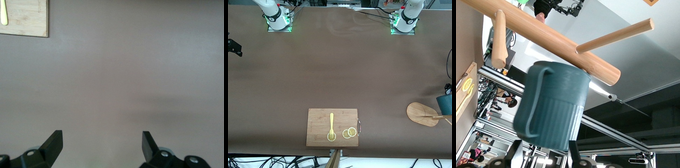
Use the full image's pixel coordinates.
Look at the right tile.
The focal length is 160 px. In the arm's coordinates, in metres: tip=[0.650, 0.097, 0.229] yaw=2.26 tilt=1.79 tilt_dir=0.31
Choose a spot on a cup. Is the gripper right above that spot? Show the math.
Cup: pixel (552, 106)
Going straight down, the gripper lands at: (540, 146)
Offset right in the image ≈ 0.036 m
Offset up in the image ≈ -0.021 m, ignoring height (the point only appears above the landing spot because of the viewpoint)
Image right, in the arm's axes = (cos(yaw), sin(yaw)) = (cos(2.26), sin(2.26)) = (-0.636, 0.772)
Image up, in the arm's axes = (-sin(yaw), cos(yaw)) = (-0.772, -0.636)
Move = offset right × image right + offset up × image up = 0.036 × (-0.636, 0.772) + (-0.021) × (-0.772, -0.636) = (-0.007, 0.041) m
Target = tip + move = (0.650, 0.097) + (-0.007, 0.041) = (0.643, 0.138) m
Length of the move = √((-0.007)² + 0.041²) = 0.042 m
Lined up (within 0.02 m)? 0.042 ≥ 0.02, so no
